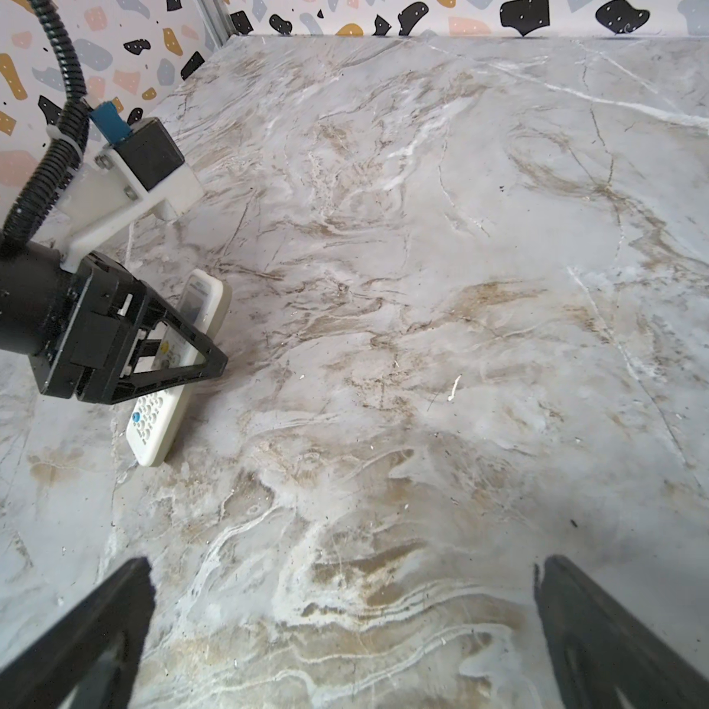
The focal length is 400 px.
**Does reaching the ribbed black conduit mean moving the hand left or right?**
left

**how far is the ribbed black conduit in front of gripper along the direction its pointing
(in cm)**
16.1

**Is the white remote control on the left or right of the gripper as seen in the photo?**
left

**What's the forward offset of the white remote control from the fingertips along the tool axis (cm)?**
17.3

